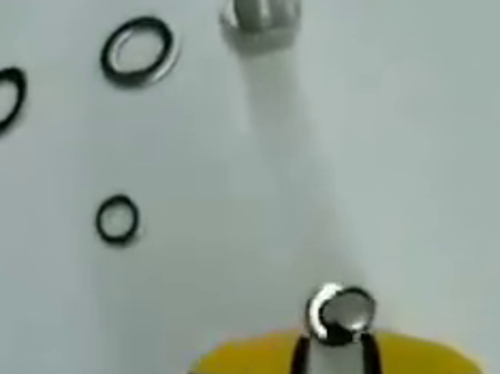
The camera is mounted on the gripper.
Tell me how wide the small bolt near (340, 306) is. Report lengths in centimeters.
2.0 cm
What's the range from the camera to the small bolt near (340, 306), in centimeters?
13.2 cm
